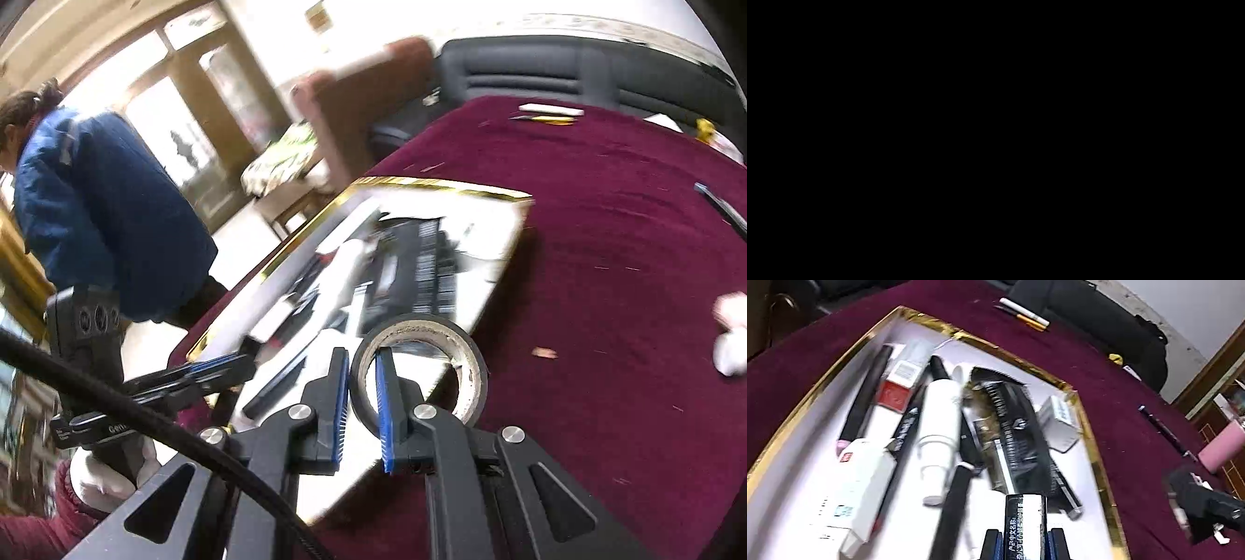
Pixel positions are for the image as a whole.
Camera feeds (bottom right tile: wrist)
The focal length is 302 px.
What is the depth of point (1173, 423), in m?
0.698
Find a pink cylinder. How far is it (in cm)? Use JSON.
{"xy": [1224, 445], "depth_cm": 59.5}
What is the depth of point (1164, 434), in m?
0.578
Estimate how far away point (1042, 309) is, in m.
1.337
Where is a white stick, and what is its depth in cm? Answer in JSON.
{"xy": [1024, 312], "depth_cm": 60.1}
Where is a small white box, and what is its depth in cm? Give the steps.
Location: (1061, 420)
Edges: (1048, 396), (1069, 449)
Span in the image = √((1069 − 1048)² + (449 − 396)²) = 57 px
Real span ≈ 5.7 cm
Depth = focal length × real span ÷ span in the image = 302 × 5.7 ÷ 57 = 30.2 cm
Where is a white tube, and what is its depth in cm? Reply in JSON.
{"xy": [939, 420], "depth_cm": 19.6}
